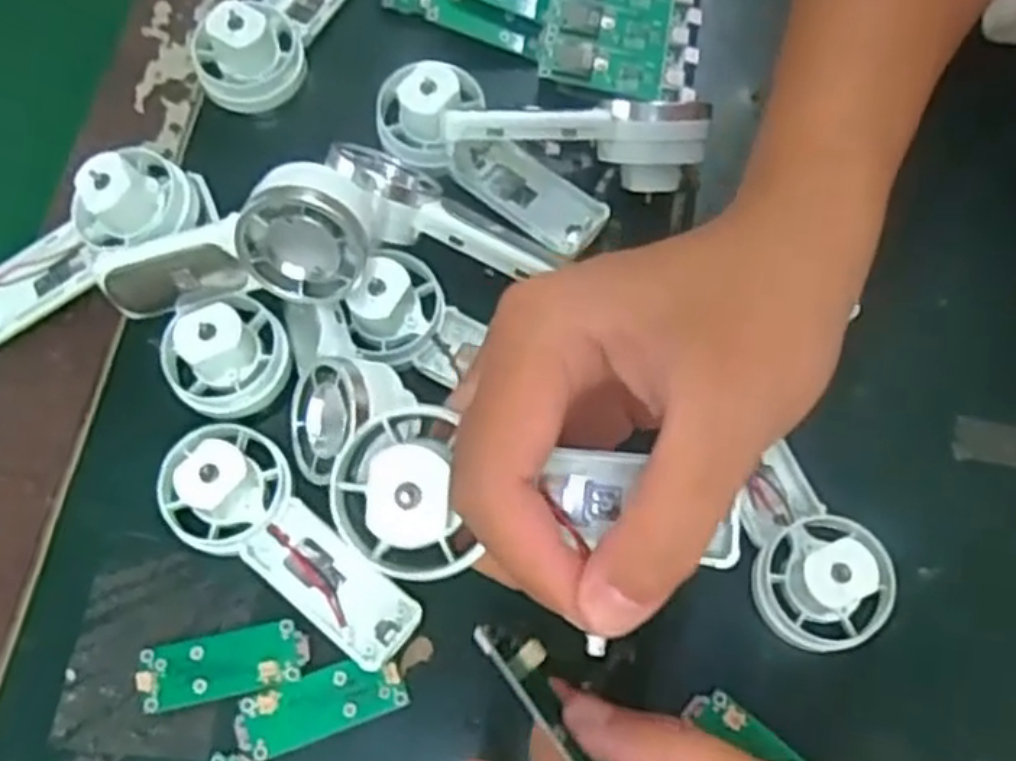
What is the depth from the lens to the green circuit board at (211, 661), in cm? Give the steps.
Edges: (135, 686), (309, 648)
True size across the line of sight: about 5.5 cm
Size in pixels = sqrt((309 - 135)^2 + (686 - 648)^2) = 178 px
Focal length: about 950 px
Distance from the camera = focal length * true size / size in pixels = 950 * 5.5 / 178 = 29.4 cm
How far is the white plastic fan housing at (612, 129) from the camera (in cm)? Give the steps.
Edges: (444, 140), (704, 147)
True size across the line of sight: about 9.1 cm
Size in pixels = sqrt((704 - 444)^2 + (147 - 140)^2) = 260 px
Distance from the camera = focal length * true size / size in pixels = 950 * 9.1 / 260 = 33.2 cm
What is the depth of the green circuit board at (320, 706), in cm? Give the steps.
Edges: (234, 736), (399, 673)
True size across the line of sight: about 5.4 cm
Size in pixels = sqrt((399 - 234)^2 + (736 - 673)^2) = 177 px
Distance from the camera = focal length * true size / size in pixels = 950 * 5.4 / 177 = 29.0 cm
